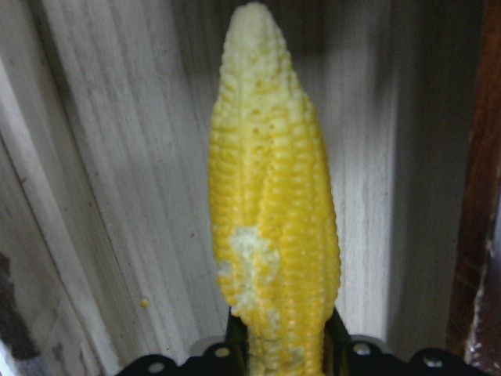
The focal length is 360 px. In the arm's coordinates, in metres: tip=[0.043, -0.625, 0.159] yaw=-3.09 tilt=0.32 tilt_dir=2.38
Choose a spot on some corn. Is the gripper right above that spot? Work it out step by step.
Corn: at (271, 211)
Spot straight below the gripper: (280, 319)
Offset right in the picture ≈ -0.011 m
Offset up in the picture ≈ 0.062 m
Picture right, in the arm's axes = (cos(yaw), sin(yaw)) = (cos(-3.09), sin(-3.09)) = (-0.999, -0.052)
Picture up, in the arm's axes = (-sin(yaw), cos(yaw)) = (0.052, -0.999)
Move = offset right × picture right + offset up × picture up = -0.011 × (-0.999, -0.052) + 0.062 × (0.052, -0.999) = (0.014, -0.061) m
Target = tip + move = (0.043, -0.625) + (0.014, -0.061) = (0.057, -0.686) m
Distance to move = √(0.014² + (-0.061)²) = 0.063 m
Lined up (within 0.02 m)? 0.063 ≥ 0.02, so no
